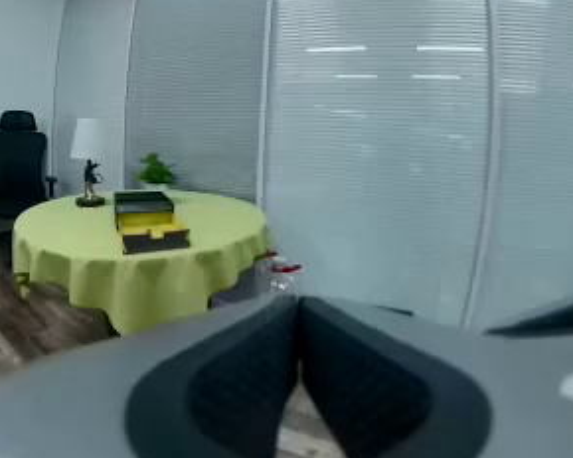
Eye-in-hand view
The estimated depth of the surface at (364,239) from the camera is 1.45m.
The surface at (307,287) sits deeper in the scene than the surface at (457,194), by 0.40m.
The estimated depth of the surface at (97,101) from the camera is 1.90m.
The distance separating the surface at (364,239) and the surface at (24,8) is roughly 3.34m.
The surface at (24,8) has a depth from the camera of 1.65m.
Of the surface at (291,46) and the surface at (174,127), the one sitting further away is the surface at (174,127).
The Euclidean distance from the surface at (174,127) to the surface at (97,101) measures 0.85m.
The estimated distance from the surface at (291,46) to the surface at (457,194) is 1.08m.
